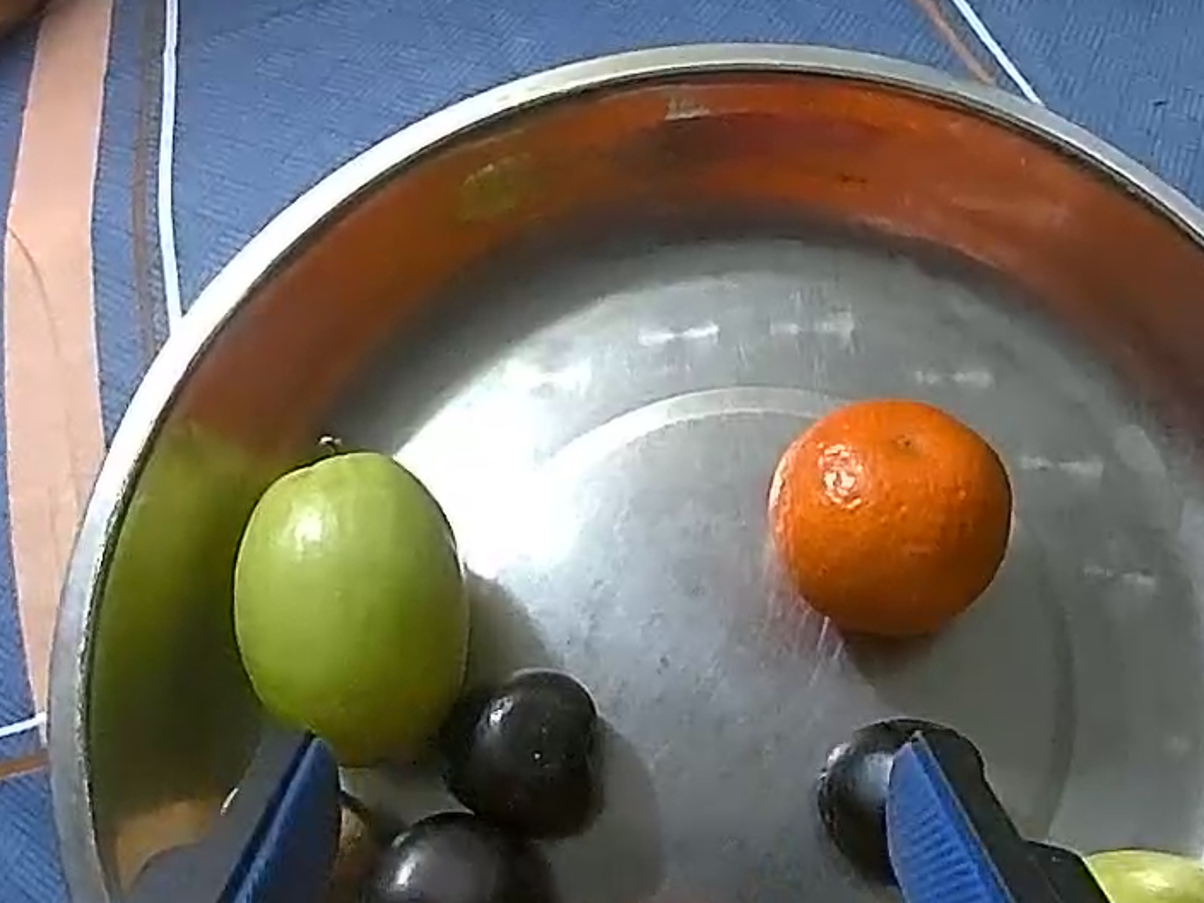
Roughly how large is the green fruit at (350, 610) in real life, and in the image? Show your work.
Physical span ≈ 5.0 cm
Edge pixels: (350, 454), (350, 763)
Span in pixels = 763 - 454 = 309 px
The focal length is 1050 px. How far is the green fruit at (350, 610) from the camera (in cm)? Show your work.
Depth = focal length × physical span / span in pixels = 1050 × 5.0 / 309 = 17.0 cm
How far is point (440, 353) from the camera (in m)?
0.207
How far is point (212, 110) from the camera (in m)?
0.242
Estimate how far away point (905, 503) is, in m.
0.157
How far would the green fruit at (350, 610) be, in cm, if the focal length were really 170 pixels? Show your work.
Depth = focal length × physical span / span in pixels = 170 × 5.0 / 309 = 2.8 cm
